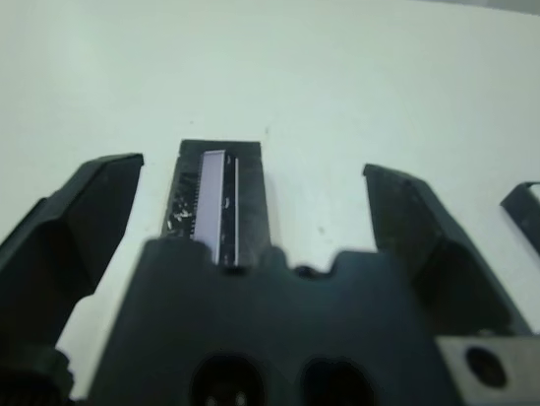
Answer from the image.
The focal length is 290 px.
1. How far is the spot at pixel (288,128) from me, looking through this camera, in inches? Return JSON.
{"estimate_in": 9.9}
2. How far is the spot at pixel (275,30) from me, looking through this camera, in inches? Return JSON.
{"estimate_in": 16.5}
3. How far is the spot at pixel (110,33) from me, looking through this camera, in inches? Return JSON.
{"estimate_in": 14.6}
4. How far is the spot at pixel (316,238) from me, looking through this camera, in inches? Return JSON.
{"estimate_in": 6.9}
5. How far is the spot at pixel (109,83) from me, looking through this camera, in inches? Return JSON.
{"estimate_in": 11.1}
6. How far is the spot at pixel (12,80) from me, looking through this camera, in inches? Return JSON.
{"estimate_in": 10.8}
